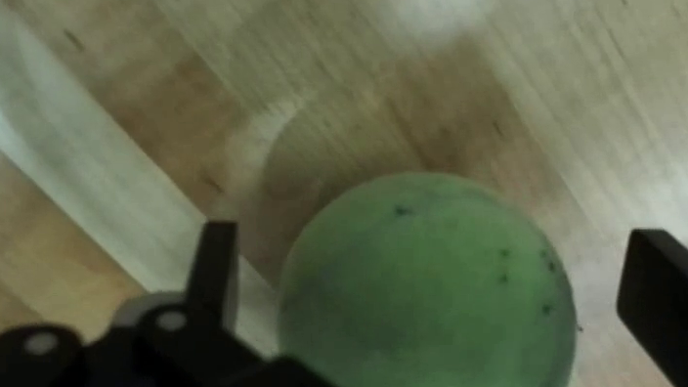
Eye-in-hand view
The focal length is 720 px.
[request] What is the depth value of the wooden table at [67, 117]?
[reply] approximately 17.1 cm
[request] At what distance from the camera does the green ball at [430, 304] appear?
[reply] approximately 13.8 cm
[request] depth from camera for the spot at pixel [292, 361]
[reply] approximately 9.6 cm
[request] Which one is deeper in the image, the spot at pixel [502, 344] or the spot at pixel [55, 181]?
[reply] the spot at pixel [55, 181]
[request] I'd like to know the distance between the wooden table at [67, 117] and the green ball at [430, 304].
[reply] approximately 9.8 cm
